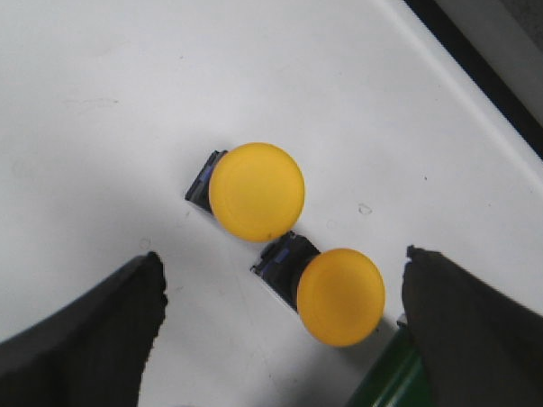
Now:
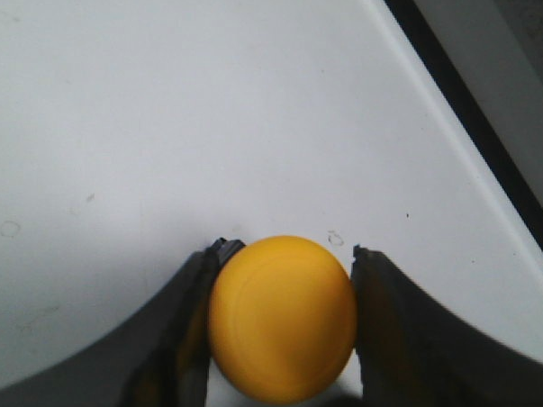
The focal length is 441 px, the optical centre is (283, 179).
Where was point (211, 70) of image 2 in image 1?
[251, 101]
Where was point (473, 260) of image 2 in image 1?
[489, 204]
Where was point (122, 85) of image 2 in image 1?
[191, 131]
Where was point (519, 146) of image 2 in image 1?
[531, 97]
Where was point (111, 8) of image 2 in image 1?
[173, 74]
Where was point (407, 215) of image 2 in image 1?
[425, 178]
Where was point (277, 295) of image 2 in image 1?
[305, 284]
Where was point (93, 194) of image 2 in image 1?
[187, 212]
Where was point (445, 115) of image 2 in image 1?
[458, 82]
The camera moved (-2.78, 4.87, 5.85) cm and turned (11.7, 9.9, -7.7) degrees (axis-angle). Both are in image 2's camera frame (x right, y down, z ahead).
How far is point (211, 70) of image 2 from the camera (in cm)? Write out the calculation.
Match in image 1: (251, 101)
Lens distortion: small
Without the rotation = (251, 101) rotated by (-11.7, -9.9, 7.7) degrees = (179, 182)
Parallax in y = 182 - 70 = 112 px
Pixels from centre = 182 - 179 = 3 px
Depth = (focal length * move down - pixels from centre * move ahead) / parallax = (441 * 4.87 - 3 * 5.85) / 112 = (2147.67 - 17.55) / 112 = 2130.12 / 112 = 19.0 cm
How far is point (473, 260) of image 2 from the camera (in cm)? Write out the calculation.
Match in image 1: (489, 204)
Lens distortion: small
Without the rotation = (489, 204) rotated by (-11.7, -9.9, 7.7) degrees = (397, 314)
Parallax in x = 397 - 473 = -76 px
Pixels from centre = 397 - 283 = 114 px
Depth = (focal length * move right - pixels from centre * move ahead) / parallax = (441 * (-2.78) - 114 * 5.85) / (-76) = (-1225.98 - 666.9) / (-76) = -1892.88 / (-76) = 24.9 cm
